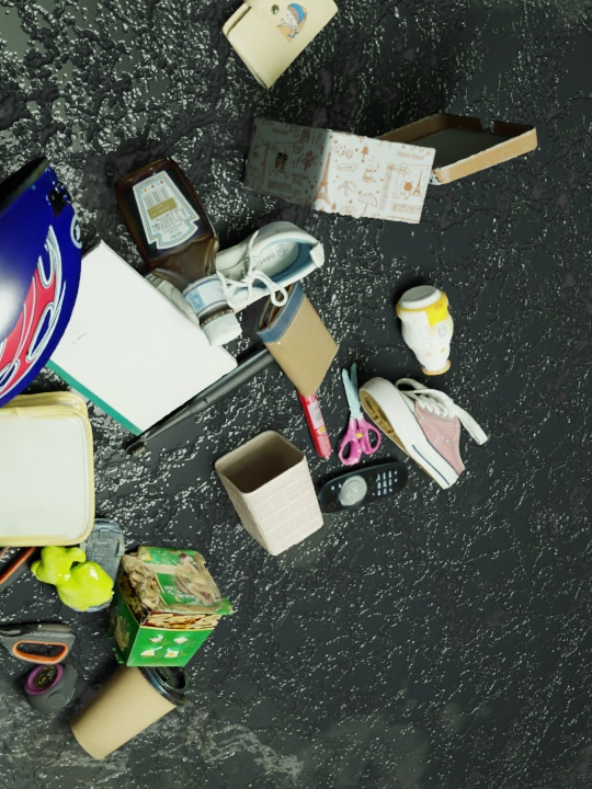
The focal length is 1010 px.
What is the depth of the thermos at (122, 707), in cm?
122.4
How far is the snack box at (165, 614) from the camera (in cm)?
118.9
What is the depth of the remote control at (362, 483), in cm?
130.6
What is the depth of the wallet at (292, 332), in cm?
116.7
